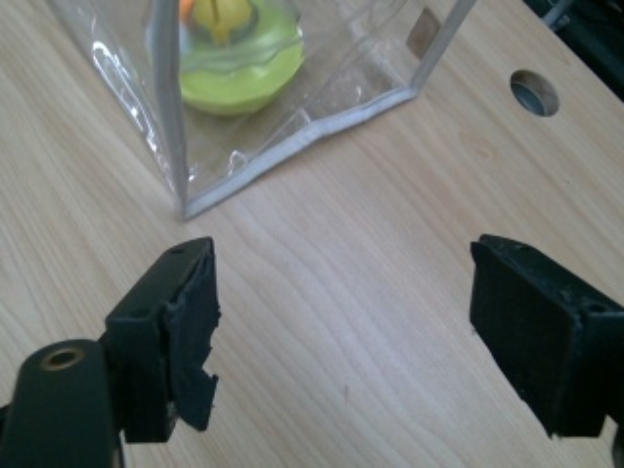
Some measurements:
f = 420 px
1. Find the distance between the bag located at (192,199) and the camera. In centimetres, please. A rough figure will do. Answer in a sentence.
The bag located at (192,199) is at a depth of 24 cm.
2. From this vantage point, how far off is point (309,184) (centimetres)? A rough figure will do. Answer in a sentence.
From the viewpoint of this photo, point (309,184) is 27 cm away.
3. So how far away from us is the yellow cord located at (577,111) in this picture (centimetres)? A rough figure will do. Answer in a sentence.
I can't answer that: there isn't a yellow cord in the photo.
4. the depth at point (318,283) (centimetres)? A rough figure will do. Answer in a sentence.
The camera is separated from point (318,283) by 24 cm.
